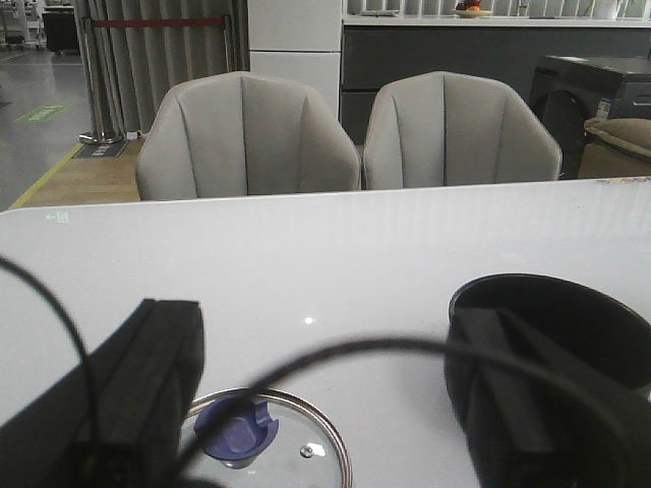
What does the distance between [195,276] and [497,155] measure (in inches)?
33.38

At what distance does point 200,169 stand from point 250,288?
53.4 centimetres

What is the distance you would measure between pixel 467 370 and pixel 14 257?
733 millimetres

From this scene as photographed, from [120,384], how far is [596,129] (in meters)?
1.988

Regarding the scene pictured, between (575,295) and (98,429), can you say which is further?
(575,295)

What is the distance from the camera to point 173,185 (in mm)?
1035

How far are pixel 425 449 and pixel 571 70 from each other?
2040mm

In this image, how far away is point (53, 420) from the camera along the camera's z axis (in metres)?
0.091

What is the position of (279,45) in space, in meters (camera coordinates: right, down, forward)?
(-0.267, -1.014, 2.868)

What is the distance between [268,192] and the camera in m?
1.167

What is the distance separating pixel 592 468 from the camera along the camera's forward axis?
8.9 cm

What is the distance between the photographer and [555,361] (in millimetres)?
107

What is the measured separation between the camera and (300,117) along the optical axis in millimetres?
1130

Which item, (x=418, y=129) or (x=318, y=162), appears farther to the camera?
(x=418, y=129)

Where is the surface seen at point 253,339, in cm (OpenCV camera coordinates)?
(-7.8, 12.6, 54.5)

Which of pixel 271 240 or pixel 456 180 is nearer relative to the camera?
pixel 271 240

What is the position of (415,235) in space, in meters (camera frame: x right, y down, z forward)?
(0.139, 0.019, 0.780)

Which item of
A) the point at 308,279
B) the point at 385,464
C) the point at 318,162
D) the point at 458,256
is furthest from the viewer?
the point at 318,162

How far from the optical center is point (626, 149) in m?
1.685

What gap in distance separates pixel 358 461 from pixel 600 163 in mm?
1713

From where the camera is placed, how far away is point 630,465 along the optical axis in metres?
0.083

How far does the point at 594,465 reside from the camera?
3.52 inches

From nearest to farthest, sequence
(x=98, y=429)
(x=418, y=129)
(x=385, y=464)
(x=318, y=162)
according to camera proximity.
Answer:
(x=98, y=429)
(x=385, y=464)
(x=318, y=162)
(x=418, y=129)
